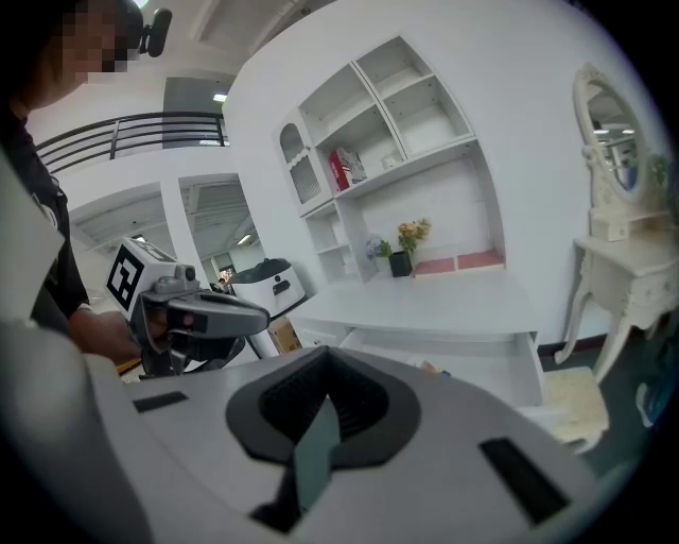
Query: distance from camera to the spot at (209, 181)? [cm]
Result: 161.0 cm
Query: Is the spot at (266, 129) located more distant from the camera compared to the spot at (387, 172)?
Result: yes
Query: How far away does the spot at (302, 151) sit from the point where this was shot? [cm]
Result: 79.9 cm
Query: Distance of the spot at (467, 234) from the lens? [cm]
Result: 68.2 cm
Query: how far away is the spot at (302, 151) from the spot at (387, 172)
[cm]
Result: 52.6 cm
